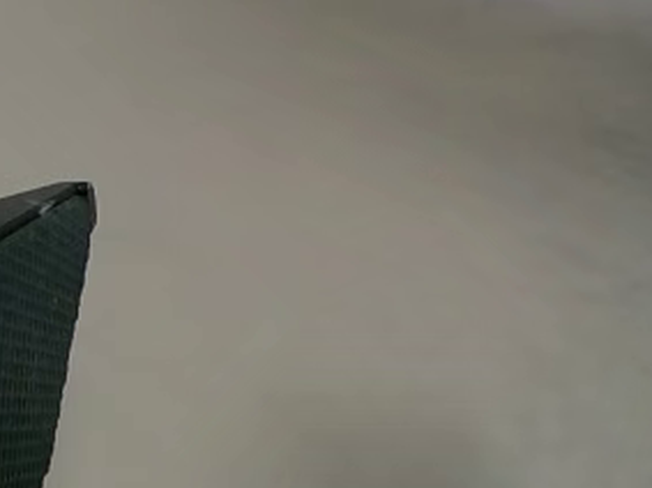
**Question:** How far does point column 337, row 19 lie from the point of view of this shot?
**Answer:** About 327 millimetres.

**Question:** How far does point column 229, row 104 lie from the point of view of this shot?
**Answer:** About 256 millimetres.

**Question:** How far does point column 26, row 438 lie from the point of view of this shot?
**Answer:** About 82 millimetres.

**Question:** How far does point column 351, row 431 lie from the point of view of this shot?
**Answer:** About 158 millimetres.

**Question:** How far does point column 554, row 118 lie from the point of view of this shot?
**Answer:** About 273 millimetres.

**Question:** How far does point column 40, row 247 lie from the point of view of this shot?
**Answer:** About 86 millimetres.

